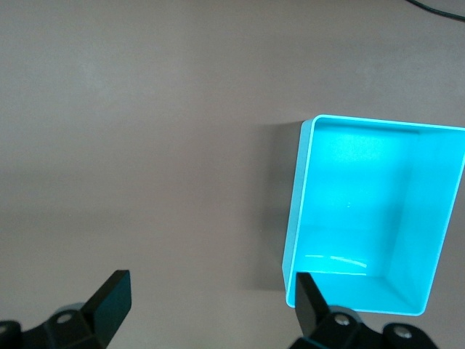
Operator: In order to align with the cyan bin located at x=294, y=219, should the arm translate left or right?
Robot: right
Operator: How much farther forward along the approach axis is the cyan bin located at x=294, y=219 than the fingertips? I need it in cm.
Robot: approximately 30.3 cm
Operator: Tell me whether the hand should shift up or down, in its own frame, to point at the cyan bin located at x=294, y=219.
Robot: down
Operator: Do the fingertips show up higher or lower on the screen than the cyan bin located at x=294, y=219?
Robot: lower
